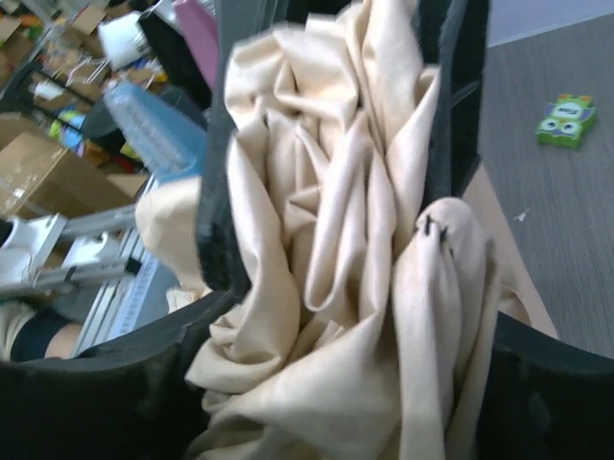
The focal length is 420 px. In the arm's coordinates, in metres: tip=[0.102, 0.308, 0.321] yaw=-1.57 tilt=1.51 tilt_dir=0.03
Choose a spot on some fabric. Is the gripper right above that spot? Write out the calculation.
Fabric: pixel (338, 369)
Where the gripper would land: (477, 429)
Error right in the image ~ 0.027 m (measured in the arm's xy plane; from this camera angle, the point appears left of the landing spot)
Error up in the image ~ -0.054 m (measured in the arm's xy plane; from this camera angle, the point appears above the landing spot)
Image right, in the arm's axes = (cos(yaw), sin(yaw)) = (cos(-1.57), sin(-1.57)) = (0.001, -1.000)
Image up, in the arm's axes = (-sin(yaw), cos(yaw)) = (1.000, 0.001)
Move = error right * image right + error up * image up = 0.027 * (0.001, -1.000) + (-0.054) * (1.000, 0.001) = (-0.054, -0.027) m
New position = tip + move = (0.102, 0.308) + (-0.054, -0.027) = (0.048, 0.281) m
Length of the move = sqrt((-0.054)**2 + (-0.027)**2) = 0.060 m
Lined up (within 0.02 m)? 0.060 >= 0.02, so no
